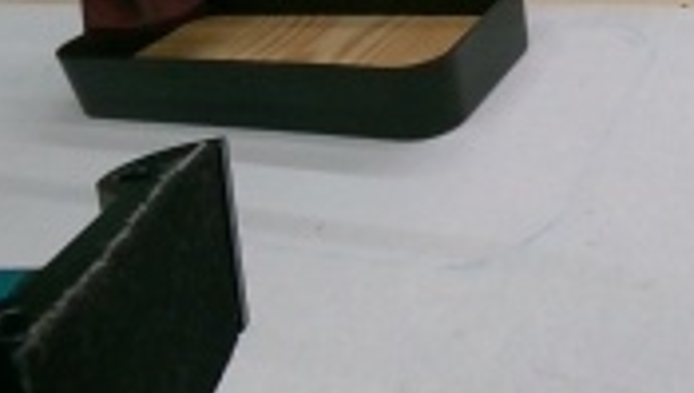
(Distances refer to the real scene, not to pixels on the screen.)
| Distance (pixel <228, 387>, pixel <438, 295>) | 5.9 cm |
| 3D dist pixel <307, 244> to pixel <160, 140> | 12.1 cm |
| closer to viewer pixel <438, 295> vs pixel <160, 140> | pixel <438, 295> |
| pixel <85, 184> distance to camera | 35.5 cm |
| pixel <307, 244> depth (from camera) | 27.8 cm |
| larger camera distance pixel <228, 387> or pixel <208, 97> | pixel <208, 97> |
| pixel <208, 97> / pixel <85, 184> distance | 5.7 cm |
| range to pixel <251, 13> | 45.4 cm |
